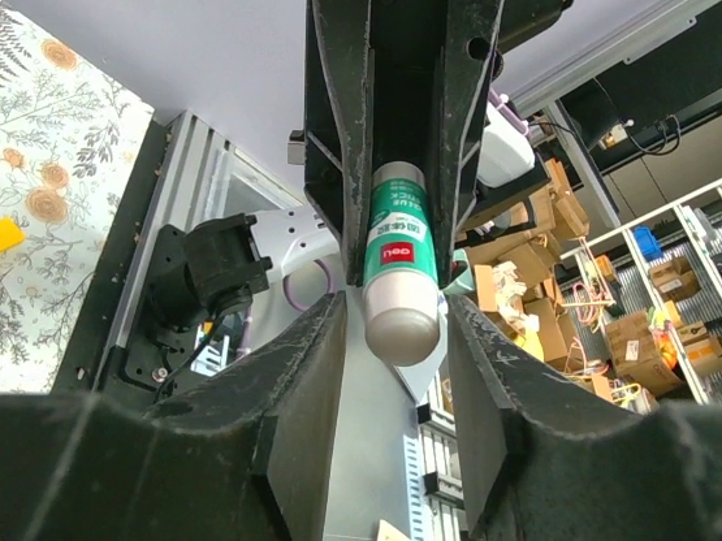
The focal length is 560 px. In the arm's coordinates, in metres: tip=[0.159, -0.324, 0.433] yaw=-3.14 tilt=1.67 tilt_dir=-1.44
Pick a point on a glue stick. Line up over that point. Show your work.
Glue stick: at (401, 268)
Where the gripper would land: (393, 305)
Error right in the image: about -0.010 m
Error up in the image: about 0.000 m
Image right, in the arm's axes = (cos(yaw), sin(yaw)) = (cos(-3.14), sin(-3.14)) = (-1.000, -0.002)
Image up, in the arm's axes = (-sin(yaw), cos(yaw)) = (0.002, -1.000)
Move = error right * image right + error up * image up = -0.010 * (-1.000, -0.002) + 0.000 * (0.002, -1.000) = (0.010, 0.000) m
Target = tip + move = (0.159, -0.324) + (0.010, 0.000) = (0.169, -0.324) m
Length of the move = sqrt(0.010^2 + 0.000^2) = 0.010 m
Lined up before the move (within 0.02 m)? 0.010 < 0.02, so yes
